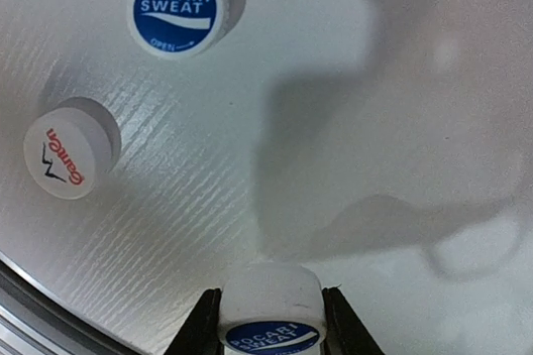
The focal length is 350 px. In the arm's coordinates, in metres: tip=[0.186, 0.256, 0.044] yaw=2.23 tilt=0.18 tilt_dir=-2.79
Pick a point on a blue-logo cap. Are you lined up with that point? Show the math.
Blue-logo cap: at (278, 338)
Where the gripper would land: (271, 305)
Error right in the image ≈ 0.001 m
Error up in the image ≈ 0.002 m
Image right, in the arm's axes = (cos(yaw), sin(yaw)) = (cos(2.23), sin(2.23)) = (-0.612, 0.790)
Image up, in the arm's axes = (-sin(yaw), cos(yaw)) = (-0.790, -0.612)
Move = error right · image right + error up · image up = 0.001 · (-0.612, 0.790) + 0.002 · (-0.790, -0.612) = (-0.002, 0.000) m
New position = tip + move = (0.186, 0.256) + (-0.002, 0.000) = (0.184, 0.256) m
Distance to move = √((-0.002)² + 0.000²) = 0.002 m
Lined up (within 0.02 m)? 0.002 < 0.02, so yes
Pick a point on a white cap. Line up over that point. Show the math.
White cap: at (69, 151)
Where the gripper would land: (271, 305)
Error right in the image ≈ -0.065 m
Error up in the image ≈ 0.042 m
Image right, in the arm's axes = (cos(yaw), sin(yaw)) = (cos(2.23), sin(2.23)) = (-0.612, 0.790)
Image up, in the arm's axes = (-sin(yaw), cos(yaw)) = (-0.790, -0.612)
Move = error right · image right + error up · image up = -0.065 · (-0.612, 0.790) + 0.042 · (-0.790, -0.612) = (0.007, -0.077) m
New position = tip + move = (0.186, 0.256) + (0.007, -0.077) = (0.193, 0.179) m
Distance to move = √(0.007² + (-0.077)²) = 0.077 m
Lined up before the move (within 0.02 m)? 0.077 ≥ 0.02, so no
